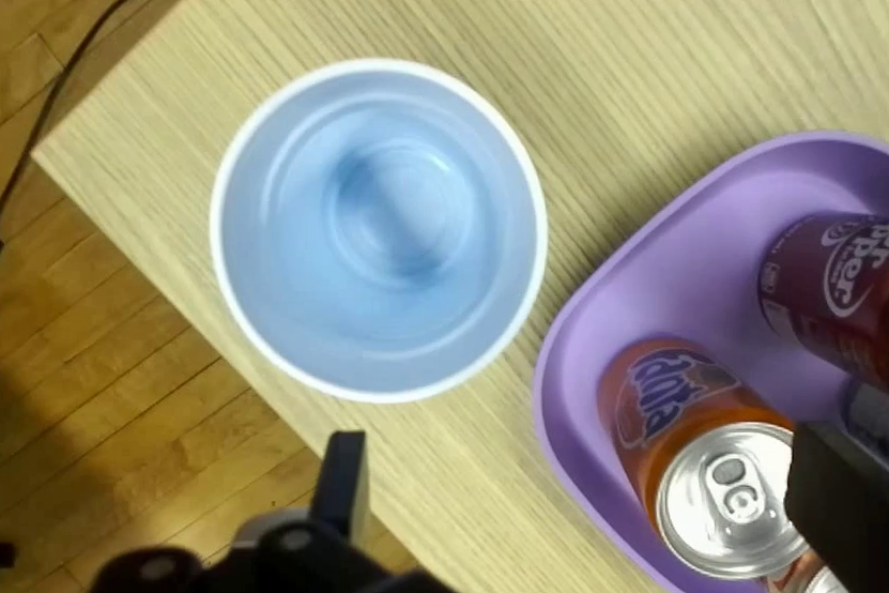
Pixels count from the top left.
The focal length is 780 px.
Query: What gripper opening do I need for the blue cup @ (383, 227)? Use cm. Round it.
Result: I'd estimate 9 centimeters.
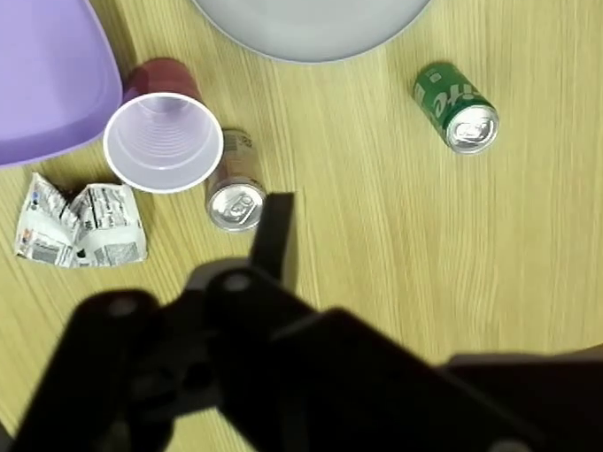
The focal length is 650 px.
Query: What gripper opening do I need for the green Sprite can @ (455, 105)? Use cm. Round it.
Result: I'd estimate 5 centimeters.
